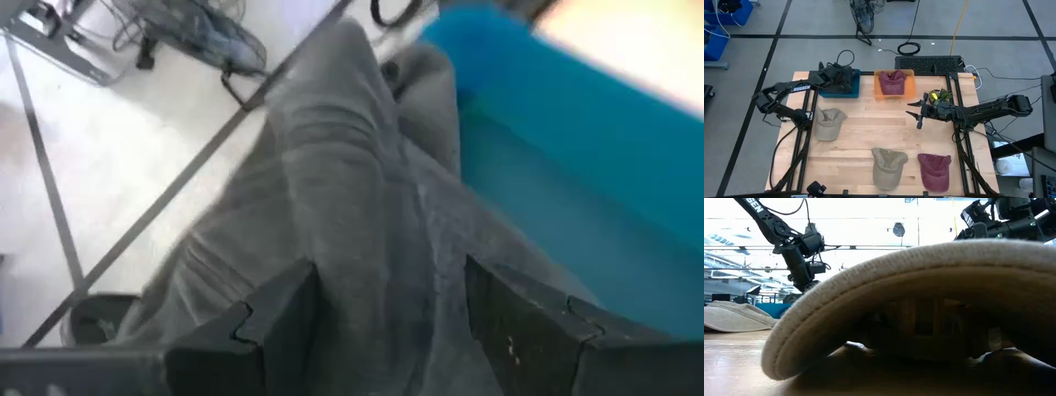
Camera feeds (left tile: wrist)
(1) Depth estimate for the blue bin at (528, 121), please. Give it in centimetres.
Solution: 17.6
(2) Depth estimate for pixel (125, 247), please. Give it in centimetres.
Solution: 158.5
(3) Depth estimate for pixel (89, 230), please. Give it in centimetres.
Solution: 171.5
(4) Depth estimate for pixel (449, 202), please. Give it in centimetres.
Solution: 12.8
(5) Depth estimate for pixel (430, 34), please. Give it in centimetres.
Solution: 16.1
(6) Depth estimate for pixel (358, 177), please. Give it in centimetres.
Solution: 10.9
